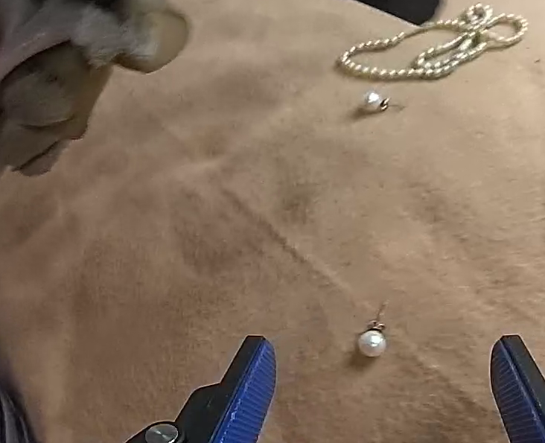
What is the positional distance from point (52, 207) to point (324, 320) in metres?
0.174

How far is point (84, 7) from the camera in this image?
0.114 metres

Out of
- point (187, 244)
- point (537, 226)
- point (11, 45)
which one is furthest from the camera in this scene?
point (187, 244)

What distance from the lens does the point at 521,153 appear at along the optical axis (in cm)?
15.5

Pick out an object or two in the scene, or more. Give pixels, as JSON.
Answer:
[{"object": "necklace", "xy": [436, 48]}]

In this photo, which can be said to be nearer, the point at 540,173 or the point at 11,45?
the point at 11,45

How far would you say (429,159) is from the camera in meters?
0.169

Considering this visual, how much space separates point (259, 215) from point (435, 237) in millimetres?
70

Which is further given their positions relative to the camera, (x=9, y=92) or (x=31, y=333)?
(x=31, y=333)

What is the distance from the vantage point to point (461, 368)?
12.6 centimetres

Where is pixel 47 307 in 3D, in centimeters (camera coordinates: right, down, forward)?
(-11.3, 4.0, 20.3)

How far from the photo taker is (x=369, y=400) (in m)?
0.132

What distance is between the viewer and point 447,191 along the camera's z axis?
0.159 metres

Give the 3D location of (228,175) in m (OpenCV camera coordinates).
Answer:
(-0.020, -0.020, 0.202)

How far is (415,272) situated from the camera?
148 millimetres

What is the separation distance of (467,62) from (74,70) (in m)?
0.166

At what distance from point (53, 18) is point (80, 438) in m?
0.151

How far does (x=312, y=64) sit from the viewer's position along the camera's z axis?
0.222 metres
